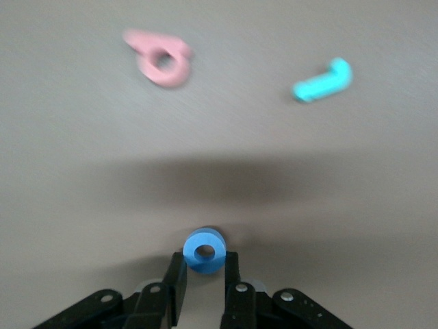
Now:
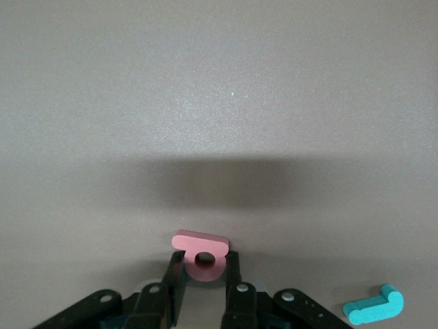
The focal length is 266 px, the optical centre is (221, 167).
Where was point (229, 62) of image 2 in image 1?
out of view
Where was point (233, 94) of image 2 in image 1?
out of view
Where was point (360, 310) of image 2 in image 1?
[311, 85]
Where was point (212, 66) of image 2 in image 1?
out of view
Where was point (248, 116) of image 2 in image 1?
out of view
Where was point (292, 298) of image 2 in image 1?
on the gripper
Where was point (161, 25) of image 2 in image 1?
out of view
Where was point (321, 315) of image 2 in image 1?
on the gripper
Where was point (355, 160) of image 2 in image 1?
out of view
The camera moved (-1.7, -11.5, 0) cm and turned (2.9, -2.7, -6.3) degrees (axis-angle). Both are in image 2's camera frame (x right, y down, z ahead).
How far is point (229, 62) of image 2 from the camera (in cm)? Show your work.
Match in image 1: out of view, so can't triangulate
Estimated depth ≈ 14.9 cm
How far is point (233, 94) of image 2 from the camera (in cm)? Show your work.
Match in image 1: out of view, so can't triangulate
Estimated depth ≈ 15.0 cm
